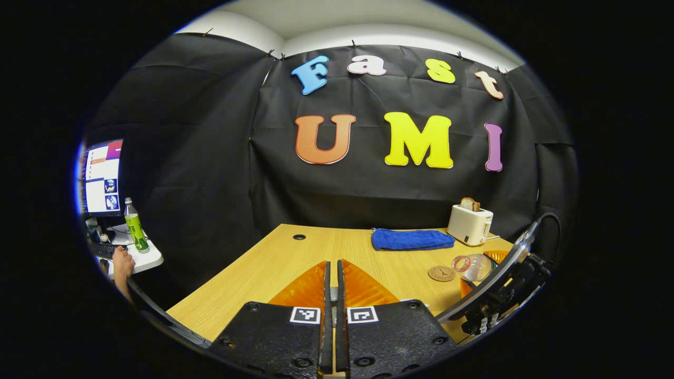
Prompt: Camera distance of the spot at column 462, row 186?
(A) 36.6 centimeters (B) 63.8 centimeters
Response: B

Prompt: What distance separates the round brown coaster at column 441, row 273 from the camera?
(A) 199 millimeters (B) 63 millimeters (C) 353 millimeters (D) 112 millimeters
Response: C

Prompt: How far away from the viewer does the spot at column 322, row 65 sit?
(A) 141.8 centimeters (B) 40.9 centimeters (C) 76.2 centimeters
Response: C

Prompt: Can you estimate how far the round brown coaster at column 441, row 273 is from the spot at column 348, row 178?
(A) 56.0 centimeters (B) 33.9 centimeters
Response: A

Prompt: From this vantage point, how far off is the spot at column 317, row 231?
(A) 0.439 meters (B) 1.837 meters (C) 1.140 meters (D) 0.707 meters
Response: D

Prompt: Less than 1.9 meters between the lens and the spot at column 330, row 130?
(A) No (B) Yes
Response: B

